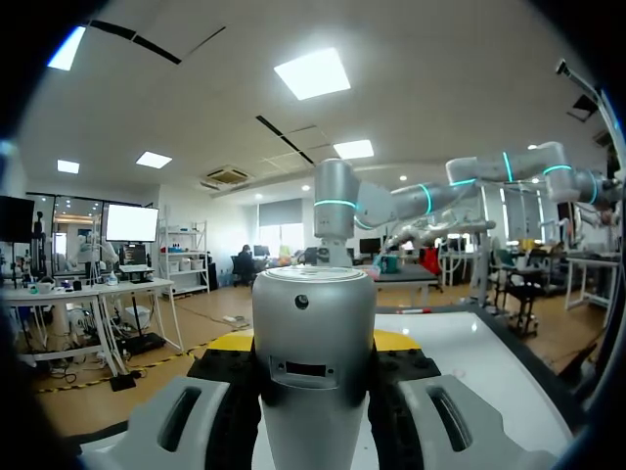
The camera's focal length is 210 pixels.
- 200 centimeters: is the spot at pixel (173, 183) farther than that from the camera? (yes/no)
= Yes
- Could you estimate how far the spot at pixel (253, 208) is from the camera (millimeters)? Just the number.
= 5963
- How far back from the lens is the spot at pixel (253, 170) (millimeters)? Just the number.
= 3911
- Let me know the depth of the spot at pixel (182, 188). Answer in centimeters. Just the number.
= 415.2
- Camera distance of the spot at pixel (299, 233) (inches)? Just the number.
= 212.8
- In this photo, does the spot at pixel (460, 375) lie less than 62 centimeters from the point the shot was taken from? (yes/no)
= Yes
